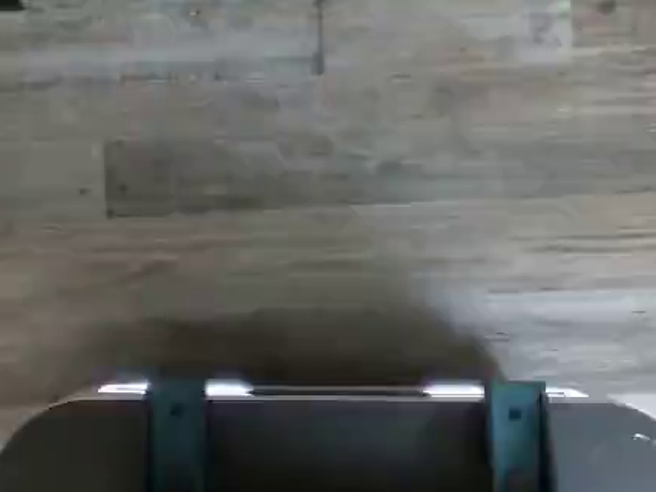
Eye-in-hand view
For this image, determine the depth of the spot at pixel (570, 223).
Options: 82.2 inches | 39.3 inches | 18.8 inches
39.3 inches

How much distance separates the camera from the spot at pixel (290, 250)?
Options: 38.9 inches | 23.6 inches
38.9 inches

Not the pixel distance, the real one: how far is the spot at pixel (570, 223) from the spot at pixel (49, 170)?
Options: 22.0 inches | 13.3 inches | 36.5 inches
22.0 inches

